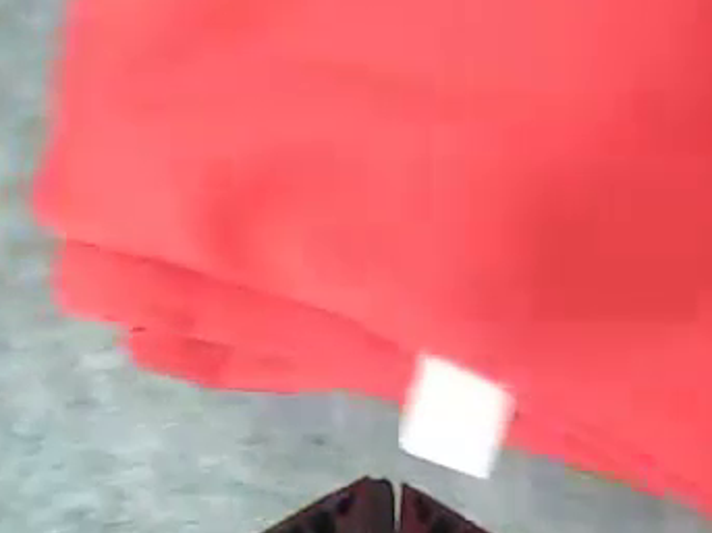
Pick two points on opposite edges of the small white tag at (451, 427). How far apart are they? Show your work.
Real size ≈ 1.8 cm
Endpoints: (439, 463), (470, 372)
Size in pixels = sqrt((470 - 439)^2 + (463 - 372)^2) = 96 px
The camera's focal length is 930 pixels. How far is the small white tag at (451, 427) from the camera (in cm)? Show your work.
Depth = focal length * real size / size in pixels = 930 * 1.8 / 96 = 17.4 cm
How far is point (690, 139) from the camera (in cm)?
16.4
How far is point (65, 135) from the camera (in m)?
0.160
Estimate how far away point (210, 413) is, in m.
0.187
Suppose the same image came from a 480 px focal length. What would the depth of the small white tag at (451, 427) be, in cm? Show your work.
Depth = focal length * real size / size in pixels = 480 * 1.8 / 96 = 9.0 cm
